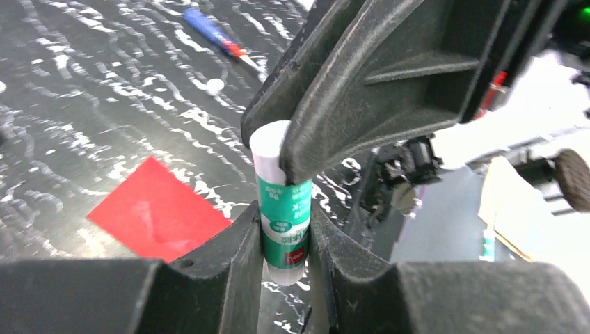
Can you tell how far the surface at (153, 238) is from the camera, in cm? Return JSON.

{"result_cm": 38.6}

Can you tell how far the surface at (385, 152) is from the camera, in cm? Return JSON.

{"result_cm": 64.7}

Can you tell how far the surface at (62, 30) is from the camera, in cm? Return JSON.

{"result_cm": 41.2}

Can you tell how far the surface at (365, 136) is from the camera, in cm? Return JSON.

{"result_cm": 10.2}

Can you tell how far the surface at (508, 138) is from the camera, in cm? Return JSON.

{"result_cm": 41.6}

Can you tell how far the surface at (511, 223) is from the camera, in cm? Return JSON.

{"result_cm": 80.3}

